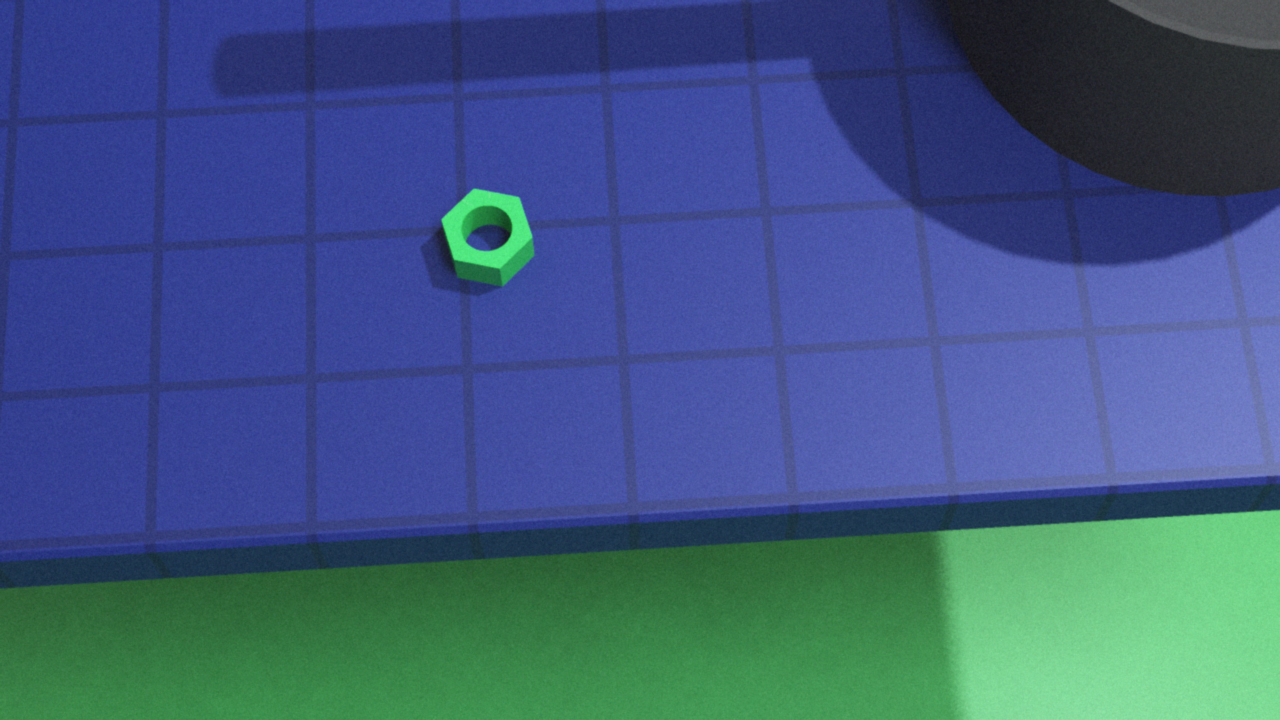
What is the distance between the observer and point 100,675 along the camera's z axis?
137.5 cm

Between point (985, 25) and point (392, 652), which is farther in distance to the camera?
point (392, 652)

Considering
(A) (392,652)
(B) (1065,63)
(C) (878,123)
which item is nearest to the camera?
(B) (1065,63)

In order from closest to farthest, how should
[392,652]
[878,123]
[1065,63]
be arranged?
[1065,63], [878,123], [392,652]

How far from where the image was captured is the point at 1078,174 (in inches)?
28.16

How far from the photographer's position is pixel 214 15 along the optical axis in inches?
29.19

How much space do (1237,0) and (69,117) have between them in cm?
39.2

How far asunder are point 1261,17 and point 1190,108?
9.2 centimetres

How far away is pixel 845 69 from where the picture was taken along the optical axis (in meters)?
0.731

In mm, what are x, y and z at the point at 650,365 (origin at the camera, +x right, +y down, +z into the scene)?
(3, 2, 690)

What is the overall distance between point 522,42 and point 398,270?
0.093 meters

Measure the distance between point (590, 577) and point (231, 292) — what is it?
2.371 feet

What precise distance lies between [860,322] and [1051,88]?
9.5 cm

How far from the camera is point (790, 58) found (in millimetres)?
733

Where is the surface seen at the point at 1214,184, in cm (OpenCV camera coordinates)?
(18.5, -5.6, 70.4)

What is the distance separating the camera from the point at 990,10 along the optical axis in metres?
0.694

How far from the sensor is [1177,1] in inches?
28.99

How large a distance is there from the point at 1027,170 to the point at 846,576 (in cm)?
71.0

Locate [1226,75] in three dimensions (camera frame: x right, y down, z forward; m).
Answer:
(0.171, -0.083, 0.640)

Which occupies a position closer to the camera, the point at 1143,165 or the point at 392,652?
the point at 1143,165

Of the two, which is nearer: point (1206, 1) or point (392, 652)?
point (1206, 1)

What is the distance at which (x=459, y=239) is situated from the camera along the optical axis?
0.692 meters

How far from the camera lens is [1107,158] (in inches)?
27.73
